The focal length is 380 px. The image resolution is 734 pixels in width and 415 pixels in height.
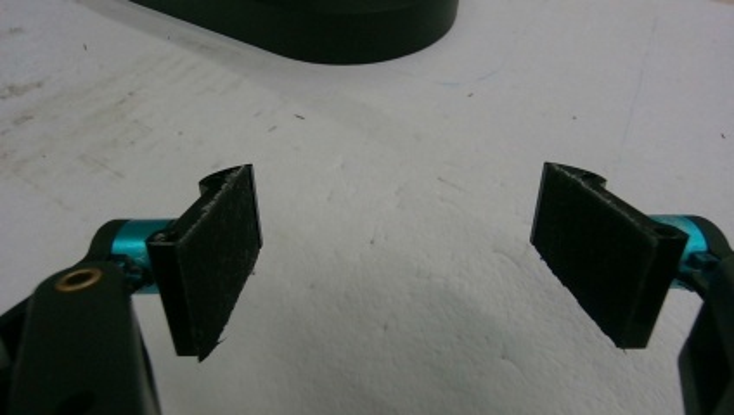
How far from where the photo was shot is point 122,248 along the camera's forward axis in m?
0.074

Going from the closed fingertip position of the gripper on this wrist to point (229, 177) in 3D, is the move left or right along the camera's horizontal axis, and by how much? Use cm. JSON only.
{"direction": "left", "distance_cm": 4.2}

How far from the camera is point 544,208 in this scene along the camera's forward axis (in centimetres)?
10.1

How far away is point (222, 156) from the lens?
16.9cm

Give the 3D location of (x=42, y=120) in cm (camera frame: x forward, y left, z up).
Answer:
(18.7, 16.2, 4.3)

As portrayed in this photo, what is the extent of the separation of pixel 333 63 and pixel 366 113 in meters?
0.049

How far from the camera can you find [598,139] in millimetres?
175

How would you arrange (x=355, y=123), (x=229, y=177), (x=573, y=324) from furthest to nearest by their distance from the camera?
(x=355, y=123)
(x=573, y=324)
(x=229, y=177)

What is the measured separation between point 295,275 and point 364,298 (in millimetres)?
26

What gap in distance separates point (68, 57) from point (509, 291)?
274mm

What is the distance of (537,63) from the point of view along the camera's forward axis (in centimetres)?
21.7

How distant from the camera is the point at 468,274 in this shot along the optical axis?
132 mm

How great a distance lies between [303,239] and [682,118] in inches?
7.61

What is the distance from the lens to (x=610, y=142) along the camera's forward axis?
0.174m

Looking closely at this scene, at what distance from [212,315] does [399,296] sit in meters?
0.067

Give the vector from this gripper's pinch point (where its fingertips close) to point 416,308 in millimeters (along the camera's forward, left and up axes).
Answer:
(11, -8, -27)

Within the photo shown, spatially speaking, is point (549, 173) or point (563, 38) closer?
point (549, 173)

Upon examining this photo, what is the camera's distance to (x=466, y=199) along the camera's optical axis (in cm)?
15.3

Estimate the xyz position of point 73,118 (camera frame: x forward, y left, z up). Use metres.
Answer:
(0.187, 0.147, 0.044)

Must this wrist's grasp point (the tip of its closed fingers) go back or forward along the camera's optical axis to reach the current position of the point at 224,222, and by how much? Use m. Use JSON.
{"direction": "back", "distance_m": 0.030}

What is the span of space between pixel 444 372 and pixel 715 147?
16.8 cm

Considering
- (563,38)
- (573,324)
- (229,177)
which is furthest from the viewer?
(563,38)

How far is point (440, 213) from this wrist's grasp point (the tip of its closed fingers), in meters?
0.042

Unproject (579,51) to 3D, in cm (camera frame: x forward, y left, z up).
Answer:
(22.5, -12.8, 9.4)

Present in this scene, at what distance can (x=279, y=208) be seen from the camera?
15.0 cm

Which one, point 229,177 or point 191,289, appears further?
point 229,177

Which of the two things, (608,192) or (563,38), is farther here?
(563,38)
